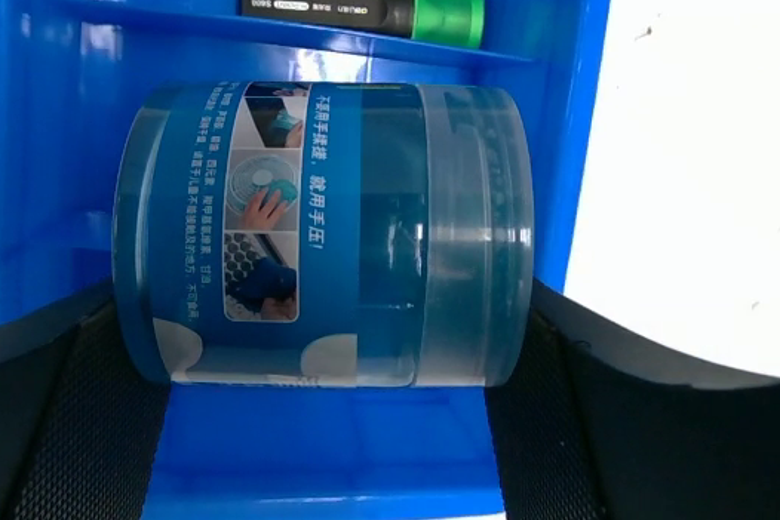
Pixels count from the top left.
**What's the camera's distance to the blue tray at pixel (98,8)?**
20 centimeters

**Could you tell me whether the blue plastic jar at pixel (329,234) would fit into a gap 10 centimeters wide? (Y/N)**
Y

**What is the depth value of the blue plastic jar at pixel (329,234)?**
9 centimeters

